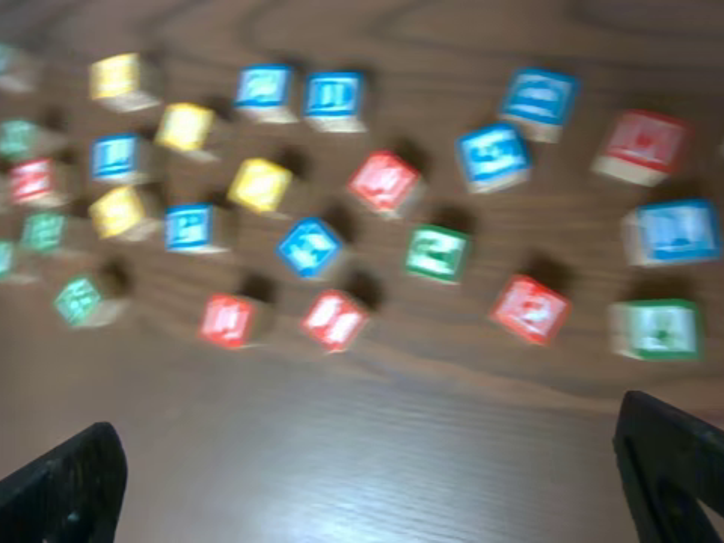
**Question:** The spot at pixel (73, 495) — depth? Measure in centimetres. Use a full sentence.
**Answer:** The camera is separated from the spot at pixel (73, 495) by 7.9 cm.

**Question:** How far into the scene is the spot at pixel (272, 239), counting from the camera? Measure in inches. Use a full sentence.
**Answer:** Relative to the camera, the spot at pixel (272, 239) sits at a depth of 14.0 in.

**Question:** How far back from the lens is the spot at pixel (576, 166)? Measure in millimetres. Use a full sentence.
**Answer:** The spot at pixel (576, 166) lies at roughly 306 mm from the camera.

